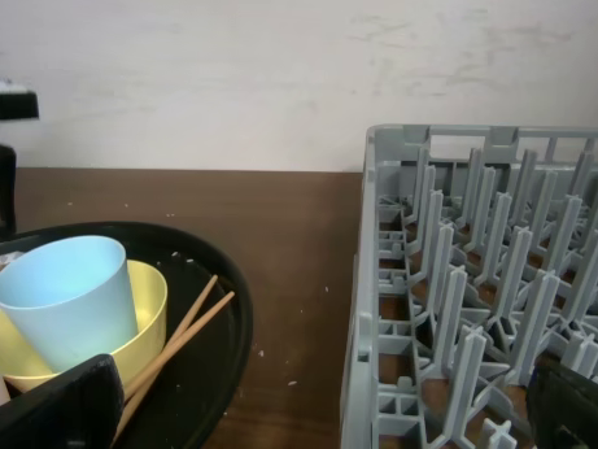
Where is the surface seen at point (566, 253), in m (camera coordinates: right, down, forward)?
(0.229, 0.025, 0.349)

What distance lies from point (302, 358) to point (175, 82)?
0.44 metres

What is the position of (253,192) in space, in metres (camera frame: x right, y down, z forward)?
(-0.060, -0.043, 0.570)

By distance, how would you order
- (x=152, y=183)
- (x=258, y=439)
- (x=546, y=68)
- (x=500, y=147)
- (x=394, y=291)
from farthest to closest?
(x=152, y=183) > (x=546, y=68) > (x=500, y=147) > (x=394, y=291) > (x=258, y=439)

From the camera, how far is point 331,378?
301mm

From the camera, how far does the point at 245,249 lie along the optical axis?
45.3 centimetres

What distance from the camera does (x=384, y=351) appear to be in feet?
1.00

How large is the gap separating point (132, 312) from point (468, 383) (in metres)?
0.22

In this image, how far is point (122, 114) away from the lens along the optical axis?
626 millimetres

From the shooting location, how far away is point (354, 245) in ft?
1.47

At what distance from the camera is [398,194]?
0.50 meters

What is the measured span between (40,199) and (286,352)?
1.460 ft

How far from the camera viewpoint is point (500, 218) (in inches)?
13.42

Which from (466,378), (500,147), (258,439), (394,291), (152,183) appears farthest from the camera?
(152,183)

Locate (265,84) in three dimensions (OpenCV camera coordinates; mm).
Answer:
(-45, -189, 573)

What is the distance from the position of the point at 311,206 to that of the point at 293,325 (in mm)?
208

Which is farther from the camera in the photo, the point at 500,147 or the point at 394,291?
the point at 500,147

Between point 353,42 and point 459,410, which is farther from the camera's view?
point 353,42

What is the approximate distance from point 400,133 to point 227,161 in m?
0.28

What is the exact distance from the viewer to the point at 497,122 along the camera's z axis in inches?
21.71

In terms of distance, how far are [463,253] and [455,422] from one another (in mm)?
205

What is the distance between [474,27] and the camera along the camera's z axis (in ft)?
1.64
